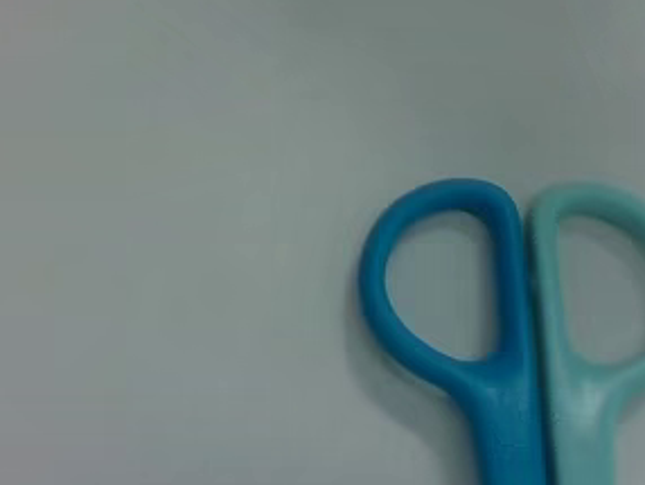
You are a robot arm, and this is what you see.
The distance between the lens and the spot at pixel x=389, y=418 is 21.2 centimeters.
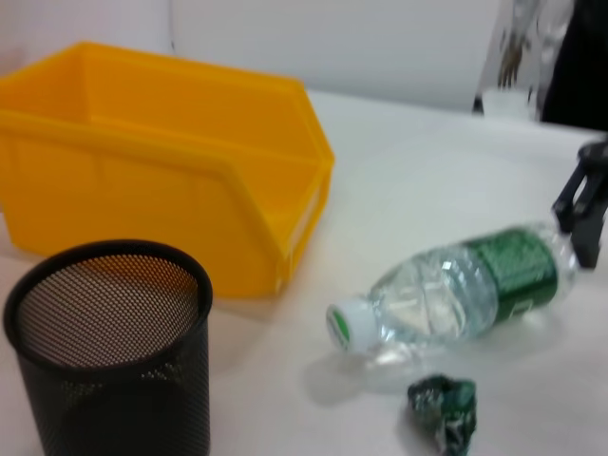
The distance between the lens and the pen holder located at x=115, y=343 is 27.8 centimeters.
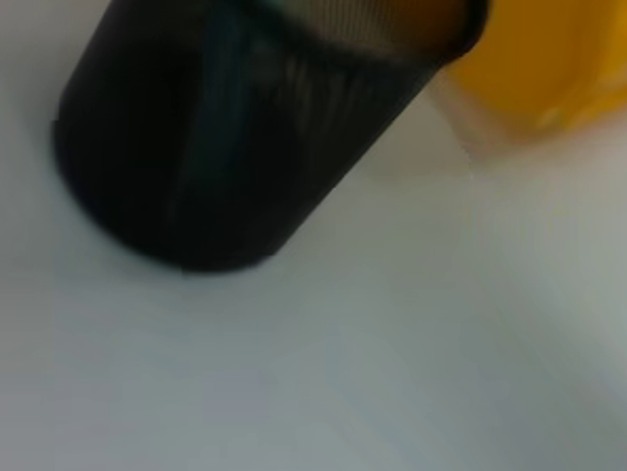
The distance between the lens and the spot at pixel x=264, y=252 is 36.4 centimeters.
